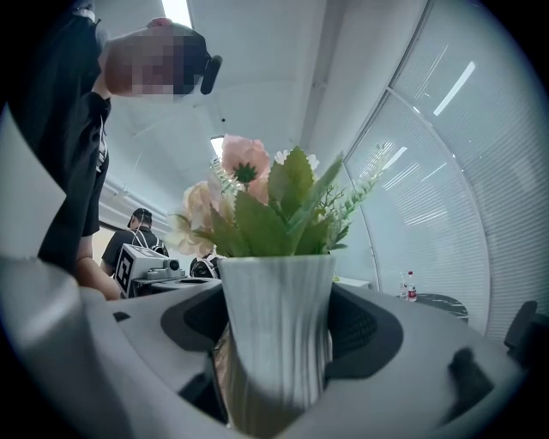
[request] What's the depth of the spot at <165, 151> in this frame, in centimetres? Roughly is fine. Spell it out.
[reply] two hundred one centimetres
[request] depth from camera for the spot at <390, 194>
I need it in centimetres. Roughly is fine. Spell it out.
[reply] one hundred centimetres
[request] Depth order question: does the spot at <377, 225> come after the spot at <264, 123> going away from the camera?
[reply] nope
